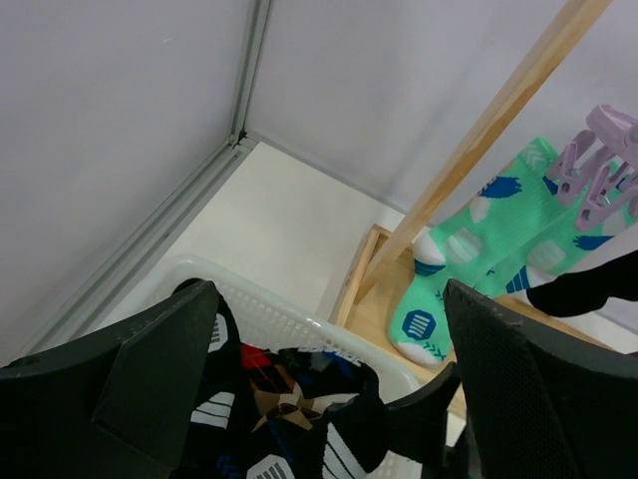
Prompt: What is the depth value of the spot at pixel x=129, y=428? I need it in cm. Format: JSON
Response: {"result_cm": 8.7}

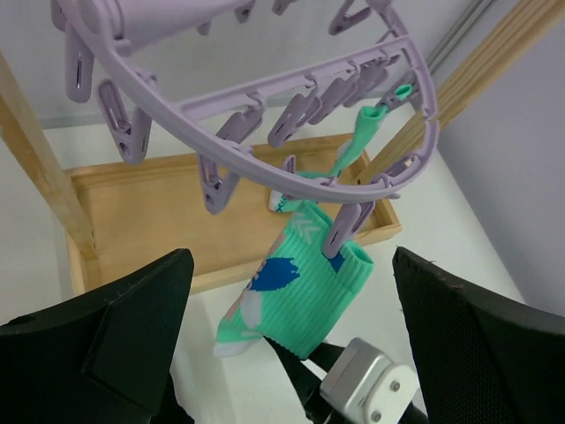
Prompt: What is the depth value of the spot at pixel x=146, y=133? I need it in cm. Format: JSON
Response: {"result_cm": 21.9}

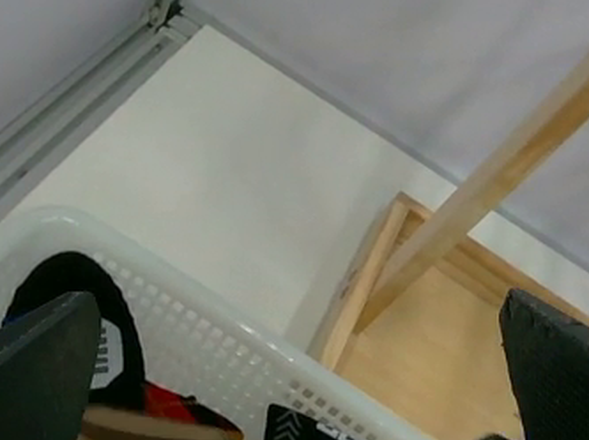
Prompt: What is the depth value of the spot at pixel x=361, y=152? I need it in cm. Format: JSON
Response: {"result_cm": 76.8}

